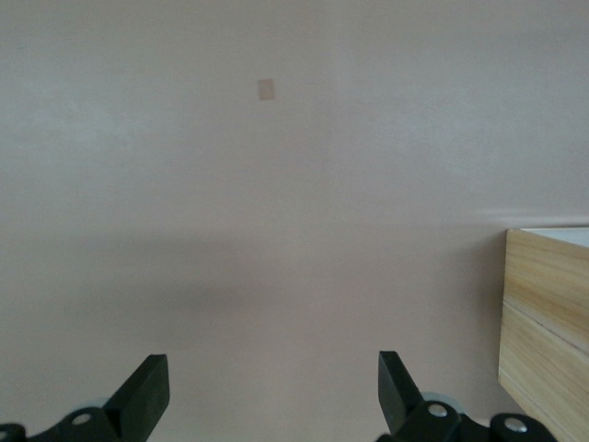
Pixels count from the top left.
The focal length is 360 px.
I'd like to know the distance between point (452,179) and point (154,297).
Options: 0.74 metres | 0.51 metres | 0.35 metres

0.51 metres

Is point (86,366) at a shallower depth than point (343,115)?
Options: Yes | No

No

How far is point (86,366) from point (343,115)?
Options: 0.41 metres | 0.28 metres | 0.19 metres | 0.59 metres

0.59 metres

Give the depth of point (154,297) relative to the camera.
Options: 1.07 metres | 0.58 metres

0.58 metres

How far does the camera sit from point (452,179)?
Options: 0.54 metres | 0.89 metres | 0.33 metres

0.54 metres

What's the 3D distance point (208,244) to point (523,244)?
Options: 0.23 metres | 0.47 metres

0.47 metres

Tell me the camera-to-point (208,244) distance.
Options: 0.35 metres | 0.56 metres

0.56 metres

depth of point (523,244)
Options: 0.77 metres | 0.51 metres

0.51 metres

